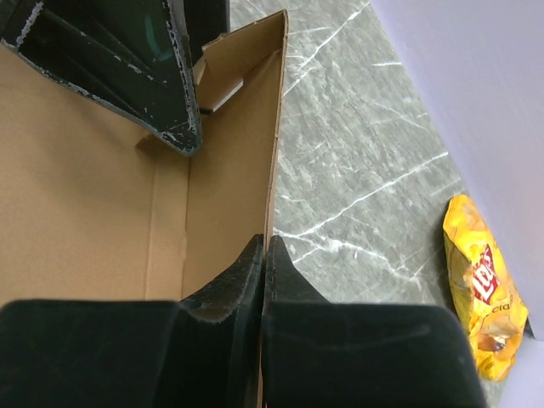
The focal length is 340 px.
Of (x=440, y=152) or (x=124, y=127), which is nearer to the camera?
(x=124, y=127)

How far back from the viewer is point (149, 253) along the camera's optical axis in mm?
246

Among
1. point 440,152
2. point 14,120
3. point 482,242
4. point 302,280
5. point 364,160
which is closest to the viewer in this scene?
point 302,280

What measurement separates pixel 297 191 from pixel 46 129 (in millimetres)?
211

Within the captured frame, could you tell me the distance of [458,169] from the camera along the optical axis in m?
0.507

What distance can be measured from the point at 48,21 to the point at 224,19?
0.337 feet

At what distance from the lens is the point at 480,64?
41.6 cm

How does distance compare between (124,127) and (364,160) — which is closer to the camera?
(124,127)

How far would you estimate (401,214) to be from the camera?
1.368 feet

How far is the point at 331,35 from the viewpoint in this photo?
0.396 metres

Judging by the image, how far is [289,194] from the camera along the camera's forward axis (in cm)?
32.7

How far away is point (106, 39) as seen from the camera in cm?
12.8

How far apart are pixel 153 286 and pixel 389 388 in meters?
0.243

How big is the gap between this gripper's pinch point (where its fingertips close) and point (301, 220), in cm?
18.3

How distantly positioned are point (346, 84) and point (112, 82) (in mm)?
309

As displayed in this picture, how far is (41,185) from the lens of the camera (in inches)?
8.51

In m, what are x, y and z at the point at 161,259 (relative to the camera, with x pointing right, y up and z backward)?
(-0.087, -0.043, -0.250)

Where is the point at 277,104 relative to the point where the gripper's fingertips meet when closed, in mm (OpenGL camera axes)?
(5, 63, -6)

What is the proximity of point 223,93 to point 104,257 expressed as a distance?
140mm

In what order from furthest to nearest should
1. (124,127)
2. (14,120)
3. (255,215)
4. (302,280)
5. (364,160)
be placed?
(364,160)
(124,127)
(14,120)
(255,215)
(302,280)

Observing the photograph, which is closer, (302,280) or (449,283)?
(302,280)

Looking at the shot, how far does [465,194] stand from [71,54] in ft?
1.729

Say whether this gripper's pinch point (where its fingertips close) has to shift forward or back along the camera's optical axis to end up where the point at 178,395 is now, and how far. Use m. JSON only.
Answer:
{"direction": "back", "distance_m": 0.113}

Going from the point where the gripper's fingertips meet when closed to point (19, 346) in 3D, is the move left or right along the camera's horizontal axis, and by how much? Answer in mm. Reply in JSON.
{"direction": "left", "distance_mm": 19}

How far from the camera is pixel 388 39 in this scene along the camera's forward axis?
45.8 cm

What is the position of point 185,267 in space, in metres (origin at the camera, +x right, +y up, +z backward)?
(-0.071, -0.050, -0.254)

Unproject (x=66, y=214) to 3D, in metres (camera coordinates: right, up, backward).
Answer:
(-0.142, -0.008, -0.222)
